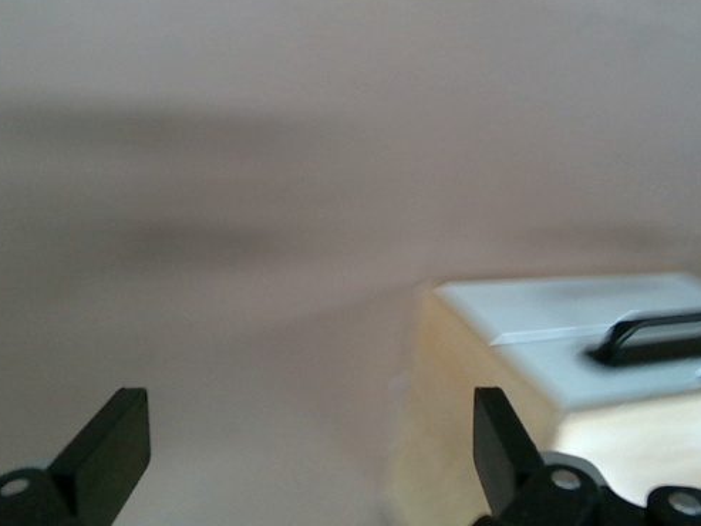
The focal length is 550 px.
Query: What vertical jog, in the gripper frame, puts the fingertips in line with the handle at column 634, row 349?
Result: In the end effector's frame, the vertical correction needed to align with the handle at column 634, row 349 is 8.4 centimeters down.
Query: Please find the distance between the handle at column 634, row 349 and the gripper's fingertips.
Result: The fingertips are 35.8 centimeters from the handle at column 634, row 349.
